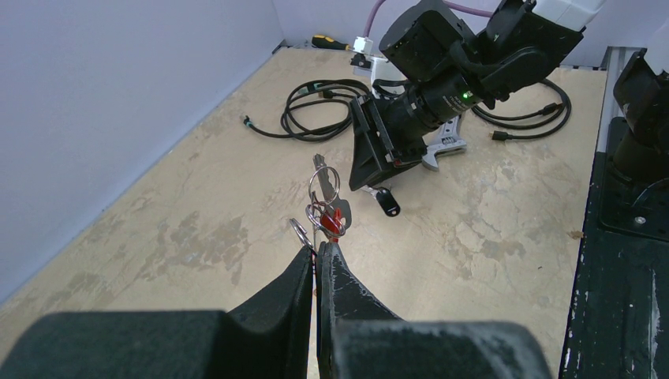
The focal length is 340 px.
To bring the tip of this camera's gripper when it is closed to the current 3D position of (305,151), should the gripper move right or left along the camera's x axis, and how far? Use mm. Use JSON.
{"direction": "left", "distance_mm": 51}

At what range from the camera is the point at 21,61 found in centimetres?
49.0

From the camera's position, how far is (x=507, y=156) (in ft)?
1.605

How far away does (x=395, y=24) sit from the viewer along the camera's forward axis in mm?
348

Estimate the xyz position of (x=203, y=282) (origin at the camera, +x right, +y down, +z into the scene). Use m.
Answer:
(-0.186, 0.122, 0.460)

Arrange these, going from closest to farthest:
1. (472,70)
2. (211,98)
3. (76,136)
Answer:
(472,70) < (76,136) < (211,98)

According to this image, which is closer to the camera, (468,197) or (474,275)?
(474,275)

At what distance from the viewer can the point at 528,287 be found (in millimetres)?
365

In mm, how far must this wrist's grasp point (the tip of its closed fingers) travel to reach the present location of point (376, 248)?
298

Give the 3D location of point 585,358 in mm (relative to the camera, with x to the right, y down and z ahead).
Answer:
(228, 154, 311)

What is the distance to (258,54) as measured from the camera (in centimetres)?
86.9

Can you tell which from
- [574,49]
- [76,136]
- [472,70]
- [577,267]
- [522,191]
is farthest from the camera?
[574,49]

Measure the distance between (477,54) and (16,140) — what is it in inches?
25.46

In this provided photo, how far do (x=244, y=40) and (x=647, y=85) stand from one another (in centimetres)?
77.2

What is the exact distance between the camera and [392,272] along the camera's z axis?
1.351 feet

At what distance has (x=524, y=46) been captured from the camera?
294 millimetres

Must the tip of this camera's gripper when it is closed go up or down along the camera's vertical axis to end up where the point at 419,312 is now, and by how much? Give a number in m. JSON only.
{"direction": "down", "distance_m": 0.108}

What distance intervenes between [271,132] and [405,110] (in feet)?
1.094

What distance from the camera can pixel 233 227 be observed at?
51.3 centimetres

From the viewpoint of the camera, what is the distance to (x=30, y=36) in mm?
492

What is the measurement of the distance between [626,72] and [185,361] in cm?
48.6

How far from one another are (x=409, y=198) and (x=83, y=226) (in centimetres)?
58.3

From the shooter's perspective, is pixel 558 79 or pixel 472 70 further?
pixel 558 79

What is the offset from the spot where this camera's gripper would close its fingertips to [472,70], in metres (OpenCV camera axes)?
(0.134, -0.139, 0.171)

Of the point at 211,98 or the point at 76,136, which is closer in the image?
the point at 76,136

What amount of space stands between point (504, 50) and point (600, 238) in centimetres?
24.6

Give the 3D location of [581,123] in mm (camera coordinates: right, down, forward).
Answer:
(360, -103, 500)
